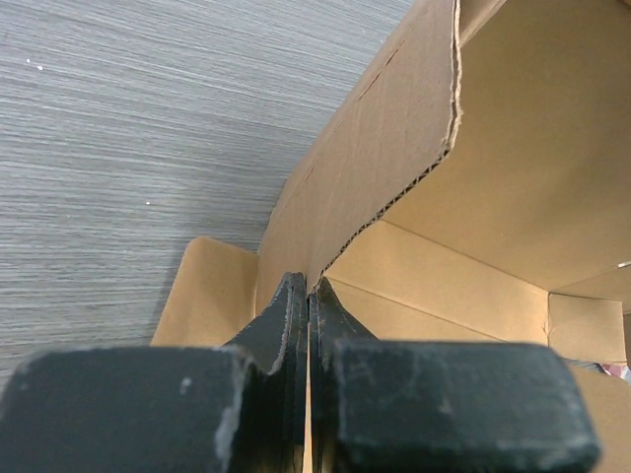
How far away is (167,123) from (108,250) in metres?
0.089

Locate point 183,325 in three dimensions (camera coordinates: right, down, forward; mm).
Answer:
(-68, 45, 198)

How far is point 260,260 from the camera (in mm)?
225

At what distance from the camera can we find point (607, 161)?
0.697 feet

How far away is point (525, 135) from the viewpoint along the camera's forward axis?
206 mm

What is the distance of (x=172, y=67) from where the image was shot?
0.840 ft

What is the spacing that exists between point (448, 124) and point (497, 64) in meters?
0.121

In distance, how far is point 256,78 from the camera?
0.287 meters

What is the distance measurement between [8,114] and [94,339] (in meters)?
0.127

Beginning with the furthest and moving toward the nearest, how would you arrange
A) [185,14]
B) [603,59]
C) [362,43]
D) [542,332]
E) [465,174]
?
[362,43], [542,332], [185,14], [465,174], [603,59]

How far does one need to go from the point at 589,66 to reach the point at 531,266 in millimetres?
180

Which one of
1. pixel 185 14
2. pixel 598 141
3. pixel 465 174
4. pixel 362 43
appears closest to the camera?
pixel 598 141

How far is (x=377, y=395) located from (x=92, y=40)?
284 millimetres

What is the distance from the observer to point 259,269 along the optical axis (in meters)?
0.224

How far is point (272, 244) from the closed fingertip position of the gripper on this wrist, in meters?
0.062

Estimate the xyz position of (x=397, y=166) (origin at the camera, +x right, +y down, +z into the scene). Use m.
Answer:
(0.020, -0.018, 0.094)

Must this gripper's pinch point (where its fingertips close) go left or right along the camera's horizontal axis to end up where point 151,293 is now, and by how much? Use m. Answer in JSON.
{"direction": "left", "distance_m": 0.083}

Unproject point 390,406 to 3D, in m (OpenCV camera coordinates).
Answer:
(0.006, 0.013, 0.031)

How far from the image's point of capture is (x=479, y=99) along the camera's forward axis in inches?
7.47

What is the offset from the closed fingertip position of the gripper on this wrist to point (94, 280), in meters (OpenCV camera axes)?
(-0.108, 0.003, 0.043)

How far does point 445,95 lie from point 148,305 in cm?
17.6

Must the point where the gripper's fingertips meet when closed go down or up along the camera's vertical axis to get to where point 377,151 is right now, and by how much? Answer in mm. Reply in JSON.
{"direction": "up", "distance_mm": 42}

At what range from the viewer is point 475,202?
0.844 feet

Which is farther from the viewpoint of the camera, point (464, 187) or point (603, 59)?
point (464, 187)

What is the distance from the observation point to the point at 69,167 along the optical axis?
0.205 meters

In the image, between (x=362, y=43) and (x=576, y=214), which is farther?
(x=362, y=43)

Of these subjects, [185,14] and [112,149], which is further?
[185,14]
